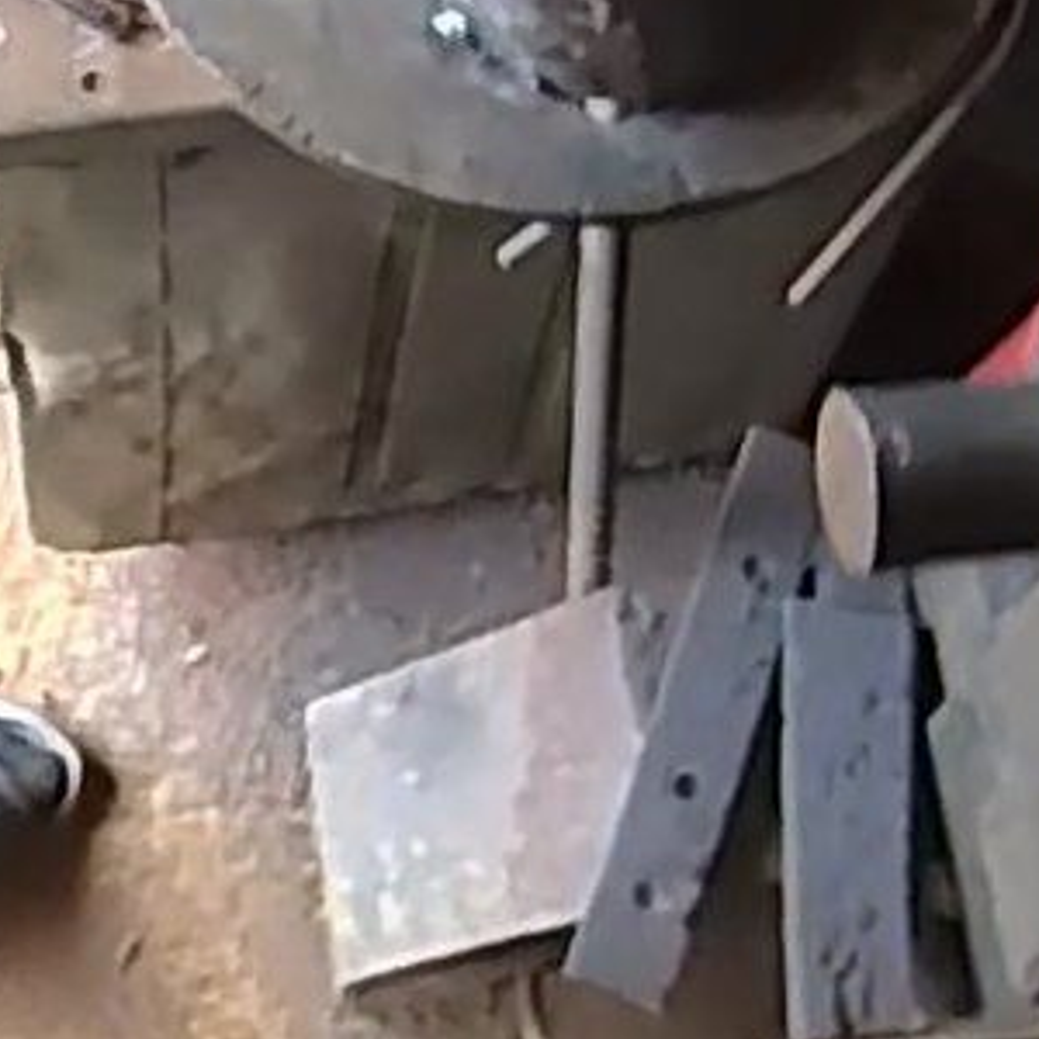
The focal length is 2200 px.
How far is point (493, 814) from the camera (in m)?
1.152
